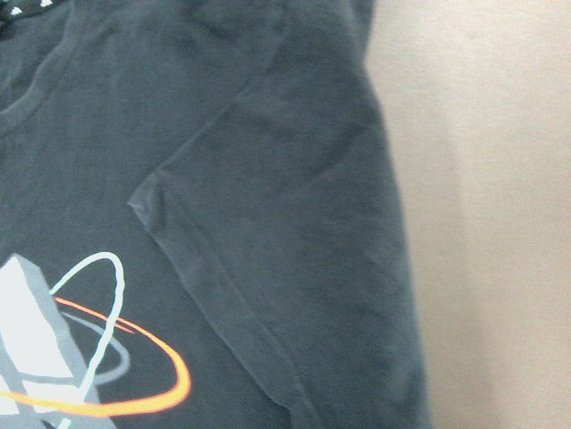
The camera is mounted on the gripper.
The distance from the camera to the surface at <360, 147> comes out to 0.208 metres.
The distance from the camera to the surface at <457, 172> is 0.205 metres.
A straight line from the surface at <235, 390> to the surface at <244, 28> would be 0.201 metres long.
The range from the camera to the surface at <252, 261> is 0.214 metres.
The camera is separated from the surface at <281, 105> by 0.226 metres.
